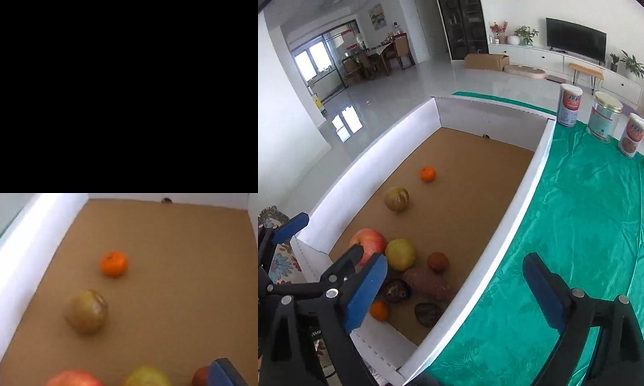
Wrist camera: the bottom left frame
1. Give your best guess for how wide the russet pear at x=86, y=311 is. In inches, please.
1.8 in
